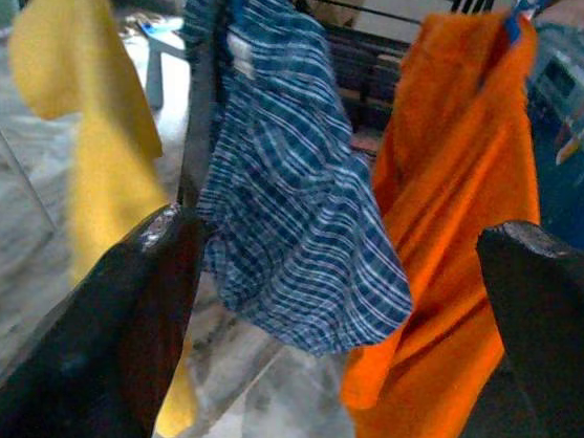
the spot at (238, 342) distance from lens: 92.4 centimetres.
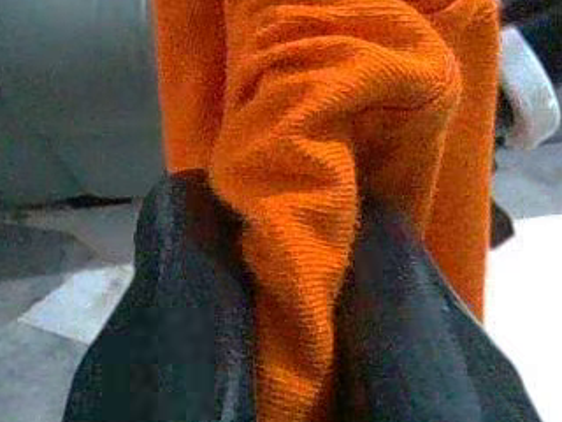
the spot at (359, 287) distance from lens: 6.7 centimetres.
